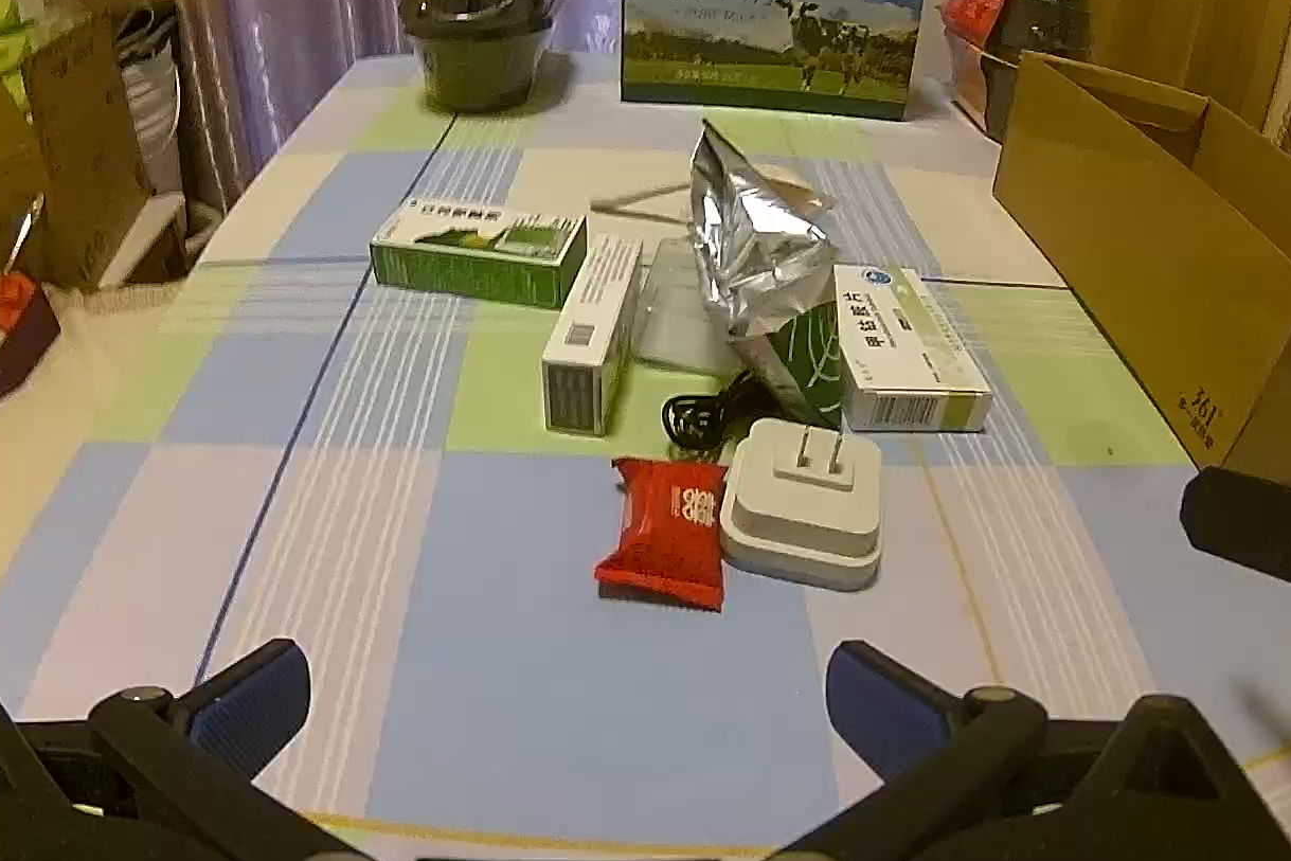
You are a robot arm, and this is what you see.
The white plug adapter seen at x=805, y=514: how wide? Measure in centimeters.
6.0 cm
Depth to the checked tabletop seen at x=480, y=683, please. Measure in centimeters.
25.9 cm
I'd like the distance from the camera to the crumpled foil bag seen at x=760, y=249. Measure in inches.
13.8 in
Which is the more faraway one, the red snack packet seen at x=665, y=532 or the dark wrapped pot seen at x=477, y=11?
the dark wrapped pot
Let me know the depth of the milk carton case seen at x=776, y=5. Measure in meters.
0.589 m
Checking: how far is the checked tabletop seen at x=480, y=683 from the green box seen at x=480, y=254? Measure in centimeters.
24.6 cm
